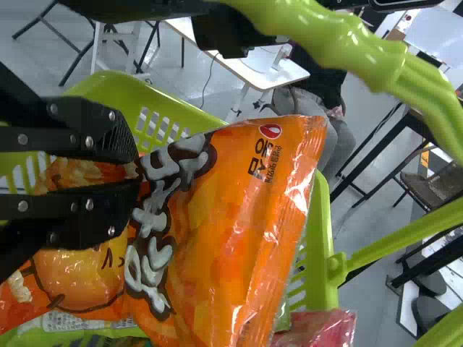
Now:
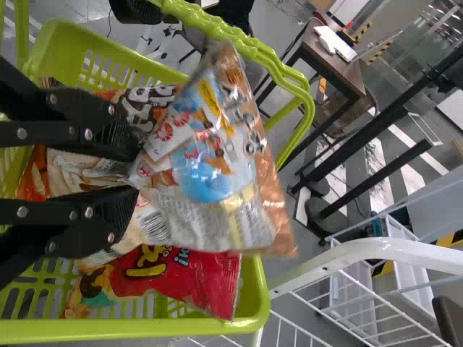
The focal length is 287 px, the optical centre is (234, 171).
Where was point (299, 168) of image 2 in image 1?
[400, 256]
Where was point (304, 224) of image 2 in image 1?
[413, 333]
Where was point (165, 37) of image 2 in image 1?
[254, 110]
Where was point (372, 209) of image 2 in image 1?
out of view
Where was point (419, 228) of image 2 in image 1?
out of view
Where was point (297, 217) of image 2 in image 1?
[402, 322]
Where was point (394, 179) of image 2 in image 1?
out of view
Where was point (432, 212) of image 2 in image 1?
out of view
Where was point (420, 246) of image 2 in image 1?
out of view
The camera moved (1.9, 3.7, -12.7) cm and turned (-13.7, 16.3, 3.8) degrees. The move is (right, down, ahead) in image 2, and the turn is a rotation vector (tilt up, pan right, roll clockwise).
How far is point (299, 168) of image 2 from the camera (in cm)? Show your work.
Match in image 1: (400, 256)
Lens distortion: small
Without the rotation = (400, 256) rotated by (13.7, -16.3, -3.8) degrees = (303, 173)
Parallax in y = 173 - 168 = 5 px, too small to triangulate
Estimated depth ~ 242.6 cm
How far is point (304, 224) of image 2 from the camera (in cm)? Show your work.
Match in image 1: (413, 333)
Lens distortion: small
Without the rotation = (413, 333) rotated by (13.7, -16.3, -3.8) degrees = (310, 232)
Parallax in y = 232 - 224 = 8 px, too small to triangulate
Estimated depth ~ 203.3 cm
